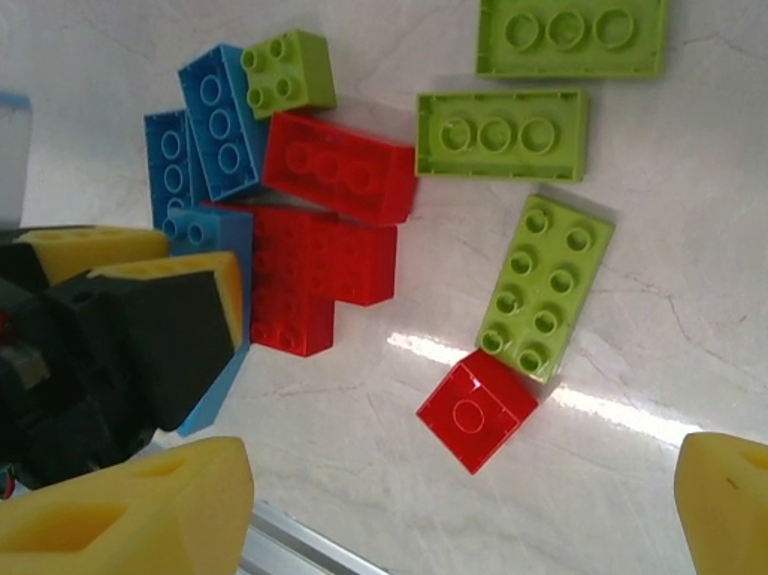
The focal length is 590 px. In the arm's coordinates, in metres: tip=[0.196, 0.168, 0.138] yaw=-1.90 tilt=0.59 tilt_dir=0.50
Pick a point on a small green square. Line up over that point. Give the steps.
Small green square: at (287, 66)
Where the gripper would land: (620, 315)
Offset right in the picture ≈ -0.133 m
Offset up in the picture ≈ 0.099 m
Picture right, in the arm's axes = (cos(yaw), sin(yaw)) = (cos(-1.90), sin(-1.90)) = (-0.323, -0.946)
Picture up, in the arm's axes = (-sin(yaw), cos(yaw)) = (0.946, -0.323)
Move = offset right × picture right + offset up × picture up = -0.133 × (-0.323, -0.946) + 0.099 × (0.946, -0.323) = (0.137, 0.094) m
New position = tip + move = (0.196, 0.168) + (0.137, 0.094) = (0.333, 0.262) m
Length of the move = √(0.137² + 0.094²) = 0.166 m
Already lined up (within 0.02 m)? 0.166 ≥ 0.02, so no
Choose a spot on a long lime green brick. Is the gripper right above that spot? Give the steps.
Long lime green brick: at (583, 26)
Where the gripper would land: (620, 315)
Offset right in the picture ≈ -0.010 m
Offset up in the picture ≈ 0.099 m
Picture right, in the arm's axes = (cos(yaw), sin(yaw)) = (cos(-1.90), sin(-1.90)) = (-0.323, -0.946)
Picture up, in the arm's axes = (-sin(yaw), cos(yaw)) = (0.946, -0.323)
Move = offset right × picture right + offset up × picture up = -0.010 × (-0.323, -0.946) + 0.099 × (0.946, -0.323) = (0.097, -0.023) m
New position = tip + move = (0.196, 0.168) + (0.097, -0.023) = (0.293, 0.145) m
Length of the move = √(0.097² + (-0.023)²) = 0.100 m
Lined up (within 0.02 m)? 0.100 ≥ 0.02, so no
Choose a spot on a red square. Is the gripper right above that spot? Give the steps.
Red square: at (480, 402)
Where the gripper would land: (620, 315)
Offset right in the picture ≈ -0.045 m
Offset up in the picture ≈ -0.031 m
Picture right, in the arm's axes = (cos(yaw), sin(yaw)) = (cos(-1.90), sin(-1.90)) = (-0.323, -0.946)
Picture up, in the arm's axes = (-sin(yaw), cos(yaw)) = (0.946, -0.323)
Move = offset right × picture right + offset up × picture up = -0.045 × (-0.323, -0.946) + (-0.031) × (0.946, -0.323) = (-0.015, 0.053) m
New position = tip + move = (0.196, 0.168) + (-0.015, 0.053) = (0.181, 0.221) m
Length of the move = √((-0.015)² + 0.053²) = 0.055 m
Lined up (within 0.02 m)? 0.055 ≥ 0.02, so no
